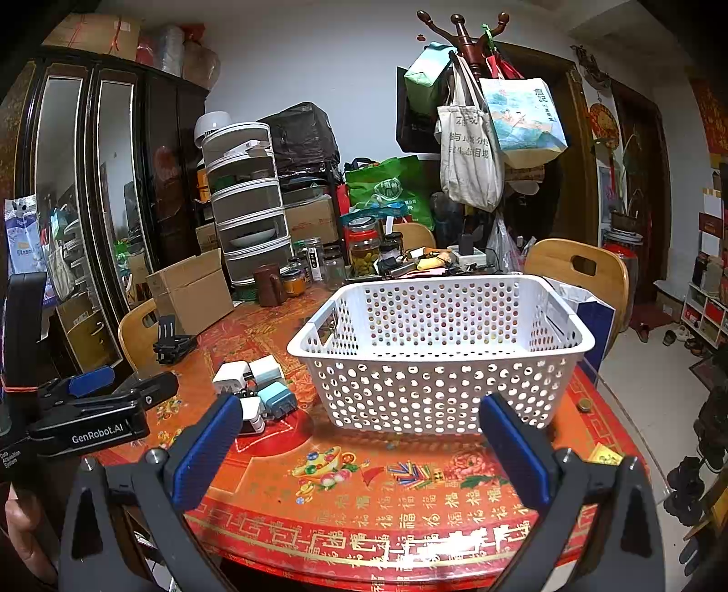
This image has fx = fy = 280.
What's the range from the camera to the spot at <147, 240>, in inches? 37
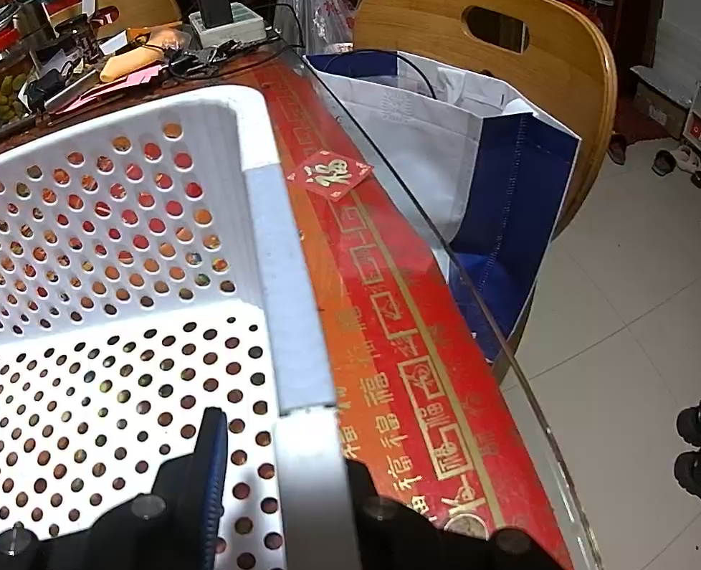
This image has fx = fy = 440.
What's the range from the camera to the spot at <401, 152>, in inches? 18
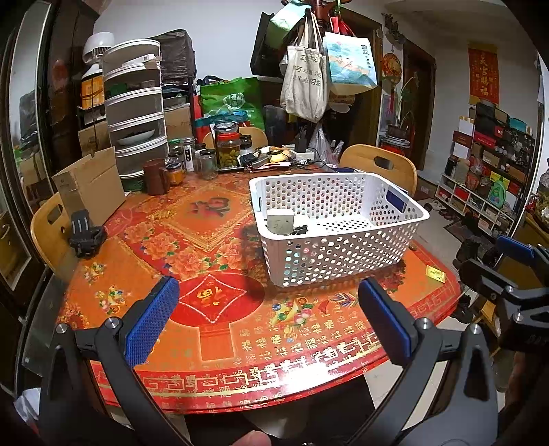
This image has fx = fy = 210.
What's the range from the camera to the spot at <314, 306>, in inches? 12
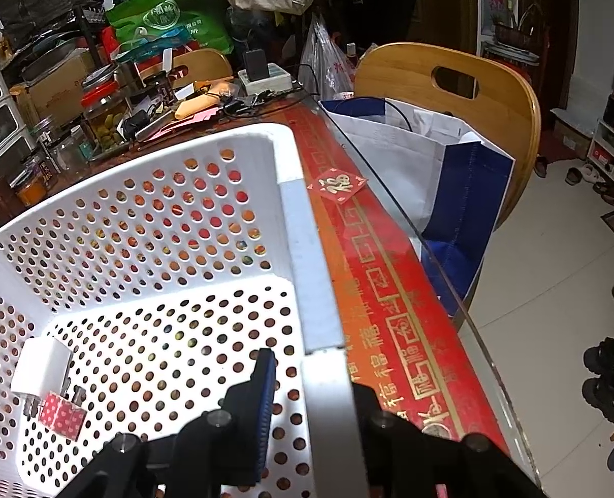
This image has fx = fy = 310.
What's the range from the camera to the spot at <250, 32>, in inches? 36
